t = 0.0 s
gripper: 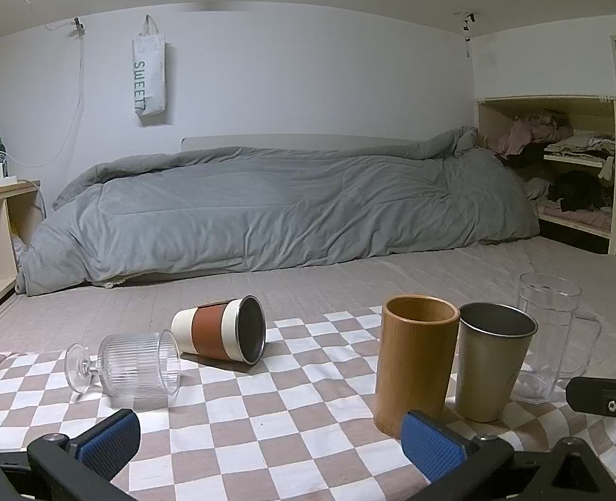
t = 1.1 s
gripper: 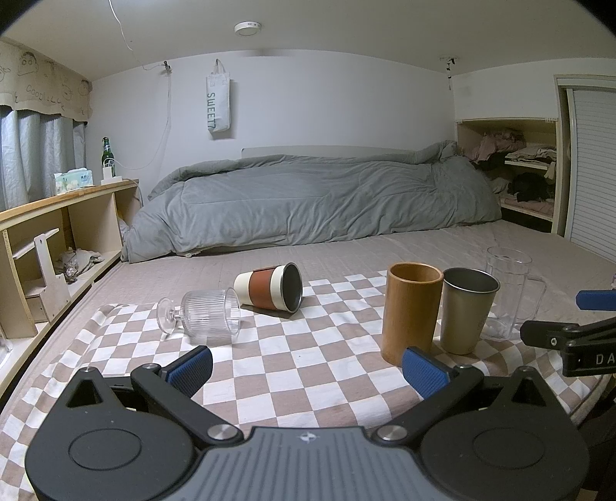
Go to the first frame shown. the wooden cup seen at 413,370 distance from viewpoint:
31.5 centimetres
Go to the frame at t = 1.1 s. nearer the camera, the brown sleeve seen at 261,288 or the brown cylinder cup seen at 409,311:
the brown cylinder cup
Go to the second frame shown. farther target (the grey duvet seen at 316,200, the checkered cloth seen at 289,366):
the grey duvet
